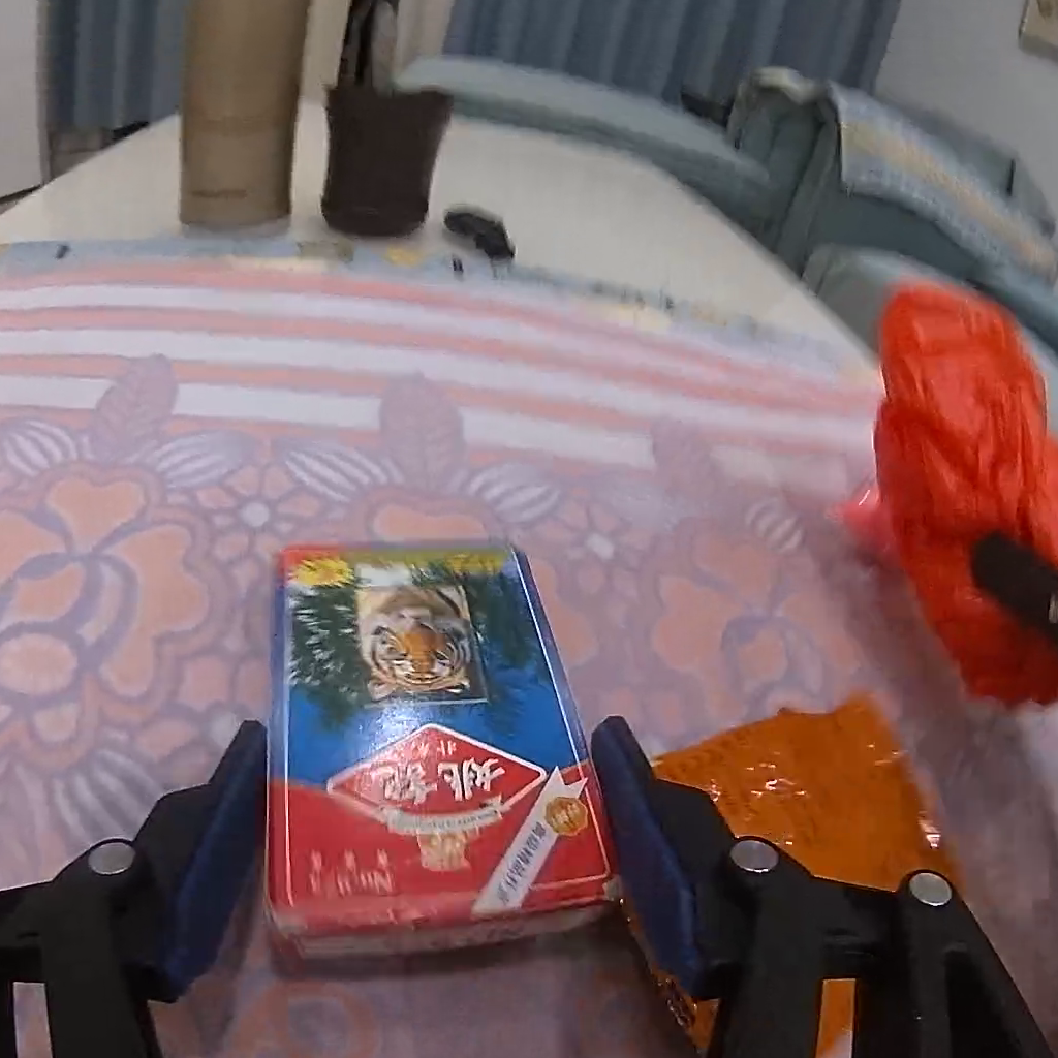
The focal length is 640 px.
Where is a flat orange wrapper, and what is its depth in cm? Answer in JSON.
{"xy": [800, 801], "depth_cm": 13.3}
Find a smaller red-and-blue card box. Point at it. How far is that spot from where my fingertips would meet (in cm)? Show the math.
Where the fingertips would meet: pixel (436, 740), depth ~ 13.1 cm
Smaller red-and-blue card box: pixel (428, 739), depth ~ 11.3 cm
Ahead = object depth - fingertip depth = 11.3 - 13.1 = -1.8 cm
Right of the fingertips ~ -0.1 cm
Down from the fingertips ~ -0.5 cm
Straight-line distance = sqrt(ahead**2 + right**2 + down**2) = sqrt((-1.8)**2 + (-0.1)**2 + (-0.5)**2) = 1.9 cm
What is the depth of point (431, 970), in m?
0.10
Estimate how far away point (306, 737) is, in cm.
11.0
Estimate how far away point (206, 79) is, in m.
0.25
